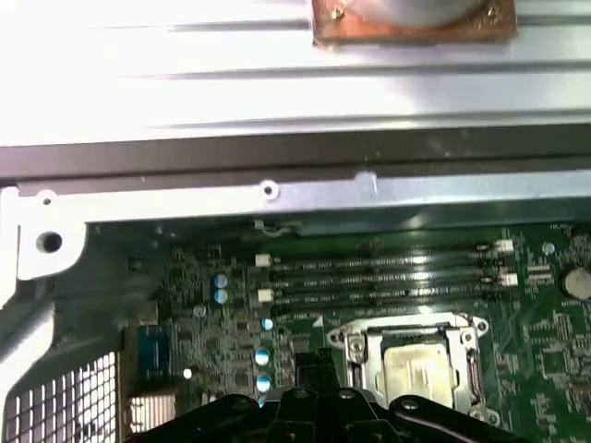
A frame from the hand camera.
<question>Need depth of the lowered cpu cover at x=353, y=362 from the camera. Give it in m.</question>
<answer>0.221</answer>
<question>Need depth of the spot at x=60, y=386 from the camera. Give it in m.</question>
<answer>0.137</answer>
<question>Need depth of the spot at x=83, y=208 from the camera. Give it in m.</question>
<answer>0.083</answer>
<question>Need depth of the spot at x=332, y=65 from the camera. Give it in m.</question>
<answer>0.273</answer>
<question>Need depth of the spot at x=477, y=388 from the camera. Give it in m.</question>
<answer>0.220</answer>
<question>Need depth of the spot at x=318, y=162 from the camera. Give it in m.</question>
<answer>0.085</answer>
